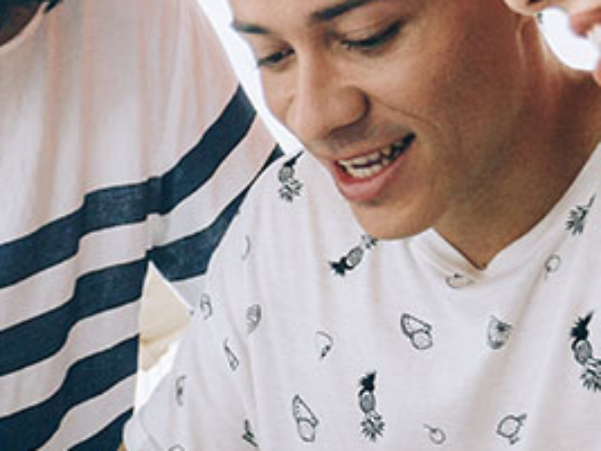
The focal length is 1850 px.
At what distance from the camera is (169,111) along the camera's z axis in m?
1.55

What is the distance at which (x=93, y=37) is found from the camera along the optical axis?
1563 millimetres

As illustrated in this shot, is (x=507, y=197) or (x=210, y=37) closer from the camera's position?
(x=507, y=197)

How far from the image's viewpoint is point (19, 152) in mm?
1509

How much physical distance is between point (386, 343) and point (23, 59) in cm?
40

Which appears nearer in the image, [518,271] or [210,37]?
[518,271]

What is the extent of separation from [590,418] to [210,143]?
434 millimetres

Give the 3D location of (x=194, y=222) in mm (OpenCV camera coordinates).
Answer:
(-89, -3, 1545)

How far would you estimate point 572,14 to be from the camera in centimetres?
93

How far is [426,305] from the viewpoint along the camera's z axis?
1.36 m

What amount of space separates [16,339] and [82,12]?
287mm

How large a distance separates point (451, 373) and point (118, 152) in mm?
367

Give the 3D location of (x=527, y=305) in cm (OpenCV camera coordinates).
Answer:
(16, 5, 132)

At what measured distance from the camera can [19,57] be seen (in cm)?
153

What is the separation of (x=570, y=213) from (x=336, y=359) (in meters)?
0.21

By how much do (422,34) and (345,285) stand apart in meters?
0.21

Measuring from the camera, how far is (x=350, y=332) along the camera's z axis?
4.54 feet

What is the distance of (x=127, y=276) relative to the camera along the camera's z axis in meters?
1.54

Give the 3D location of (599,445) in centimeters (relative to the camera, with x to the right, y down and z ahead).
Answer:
(20, 14, 127)

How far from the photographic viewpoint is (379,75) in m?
1.29
